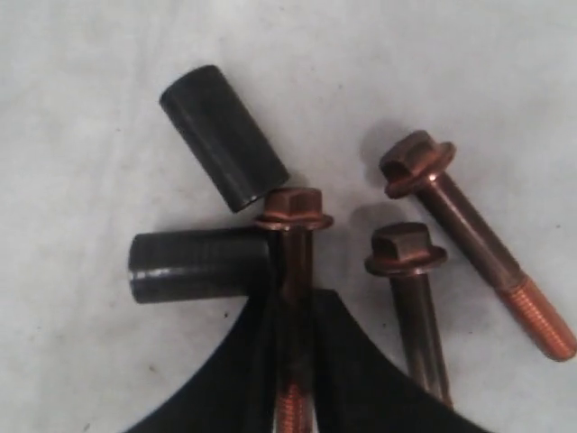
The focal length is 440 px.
Prompt: Moving your eyes downward from the top of the picture, which do you hit first: the tilted sleeve at pixel (224, 135) or the copper-coloured bolt at pixel (293, 210)?
Response: The tilted sleeve.

Prompt: If a waterline drawn on the image rose steadily from its bottom edge, which of the tilted sleeve at pixel (224, 135) or the copper-coloured bolt at pixel (293, 210) would it reach last?
Response: The tilted sleeve.

Prompt: Suppose the frame gets spun around a half turn. Would the flat-lying sleeve at pixel (199, 263) then be to the left or right of the copper-coloured bolt at pixel (293, 210)?
Response: Right.

Prompt: Rotate the picture 90 degrees clockwise: which edge, bottom or top, is the flat-lying sleeve at pixel (199, 263) now closer to?
Response: Top.

